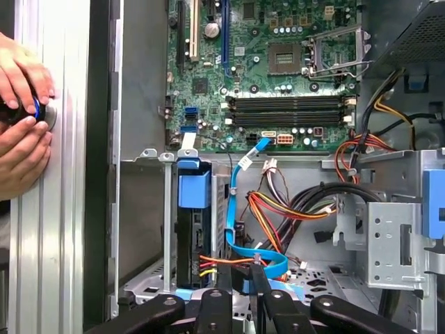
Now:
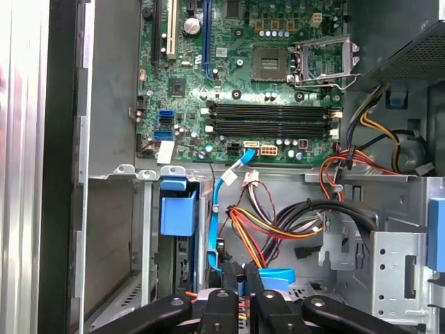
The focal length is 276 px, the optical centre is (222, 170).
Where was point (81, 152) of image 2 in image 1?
[114, 139]
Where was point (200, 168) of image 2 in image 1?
[222, 158]
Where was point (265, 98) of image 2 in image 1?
[281, 90]
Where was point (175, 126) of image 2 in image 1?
[199, 120]
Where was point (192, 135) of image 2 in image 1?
[214, 128]
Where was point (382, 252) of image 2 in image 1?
[376, 221]
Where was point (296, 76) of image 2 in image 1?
[310, 67]
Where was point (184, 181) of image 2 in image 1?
[197, 161]
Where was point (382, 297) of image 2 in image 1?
[377, 263]
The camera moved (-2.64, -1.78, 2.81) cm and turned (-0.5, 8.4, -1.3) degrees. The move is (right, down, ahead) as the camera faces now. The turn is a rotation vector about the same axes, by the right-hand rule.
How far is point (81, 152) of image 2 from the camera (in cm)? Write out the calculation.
Match in image 1: (114, 139)
Lens distortion: small
Corrected for the turn = (114, 139) rotated by (0.5, -8.4, 1.3) degrees = (65, 131)
Parallax in y = 131 − 152 = -21 px
Pixels from centre = 131 − 170 = -39 px
Depth = (focal length × move down − pixels from centre × move ahead) ÷ parallax = (276 × (-1.78) − (-39) × 2.81) ÷ (-21) = (-491.28 − (-109.59)) ÷ (-21) = -381.69 ÷ (-21) = 18.2 cm
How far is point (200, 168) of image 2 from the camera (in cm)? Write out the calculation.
Match in image 1: (222, 158)
Lens distortion: small
Corrected for the turn = (222, 158) rotated by (0.5, -8.4, 1.3) degrees = (182, 155)
Parallax in x = 182 − 200 = -18 px
Pixels from centre = 182 − 222 = -40 px
Depth = (focal length × move right − pixels from centre × move ahead) ÷ parallax = (276 × (-2.64) − (-40) × 2.81) ÷ (-18) = (-728.64 − (-112.4)) ÷ (-18) = -616.24 ÷ (-18) = 34.2 cm
